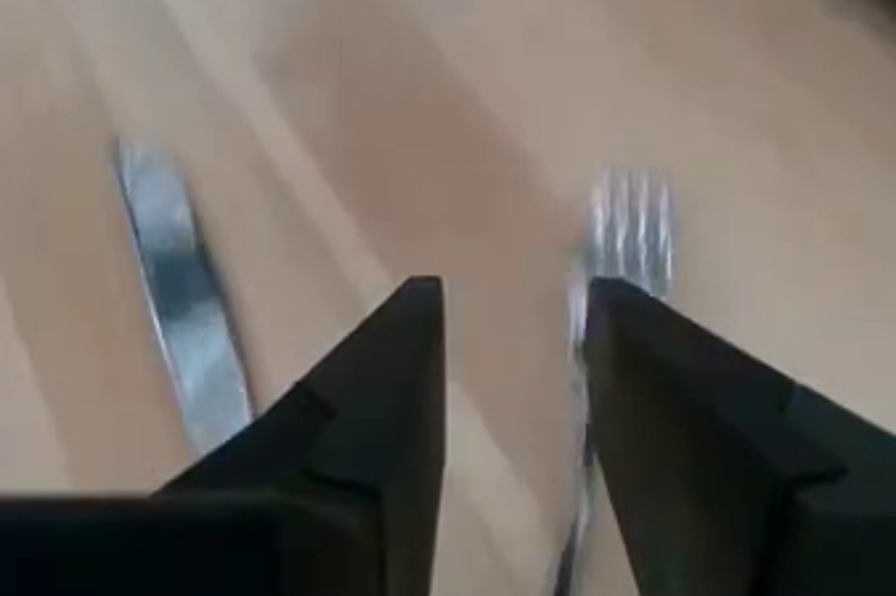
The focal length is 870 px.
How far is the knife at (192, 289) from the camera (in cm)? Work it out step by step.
Actual size ≈ 2.0 cm
Edge pixels: (149, 301), (218, 282)
Size in the image = √((218 − 149)² + (301 − 282)²) = 72 px
Depth = focal length × actual size / size in the image = 870 × 2.0 / 72 = 24.2 cm
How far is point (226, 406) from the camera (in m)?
0.215
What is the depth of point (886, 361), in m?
0.188
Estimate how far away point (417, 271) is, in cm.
22.0
